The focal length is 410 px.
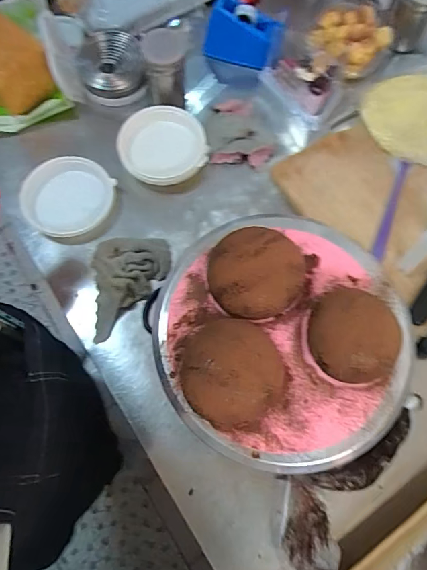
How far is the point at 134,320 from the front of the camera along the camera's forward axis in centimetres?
60.3

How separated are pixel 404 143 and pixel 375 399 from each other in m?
0.42

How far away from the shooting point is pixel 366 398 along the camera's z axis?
449mm

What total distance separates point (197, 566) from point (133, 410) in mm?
850

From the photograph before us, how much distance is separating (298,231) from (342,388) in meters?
0.19

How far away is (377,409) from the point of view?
0.45 metres

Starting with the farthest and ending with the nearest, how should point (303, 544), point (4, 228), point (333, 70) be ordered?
1. point (4, 228)
2. point (333, 70)
3. point (303, 544)

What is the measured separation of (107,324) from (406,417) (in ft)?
1.38

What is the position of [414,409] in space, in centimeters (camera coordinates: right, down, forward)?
(26.3, 16.2, 54.2)

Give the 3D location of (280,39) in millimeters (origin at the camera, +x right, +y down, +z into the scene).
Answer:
(113, -409, 692)

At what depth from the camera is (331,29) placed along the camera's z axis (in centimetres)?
73.3

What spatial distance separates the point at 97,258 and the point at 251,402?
31.8cm

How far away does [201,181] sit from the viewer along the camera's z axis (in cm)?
66.6

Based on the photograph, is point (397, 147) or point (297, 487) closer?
point (297, 487)

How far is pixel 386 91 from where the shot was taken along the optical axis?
720 mm

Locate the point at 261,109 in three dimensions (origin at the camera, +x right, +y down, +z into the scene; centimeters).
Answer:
(8.3, -30.3, 71.5)

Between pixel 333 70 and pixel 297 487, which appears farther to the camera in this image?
pixel 333 70

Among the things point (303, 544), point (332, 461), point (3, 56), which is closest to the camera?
point (332, 461)

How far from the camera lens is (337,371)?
42.7 cm

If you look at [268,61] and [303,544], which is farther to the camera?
[268,61]

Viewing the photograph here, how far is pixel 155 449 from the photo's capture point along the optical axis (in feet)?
1.80

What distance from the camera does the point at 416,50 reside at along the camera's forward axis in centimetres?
77.8

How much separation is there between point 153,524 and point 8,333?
3.079 feet
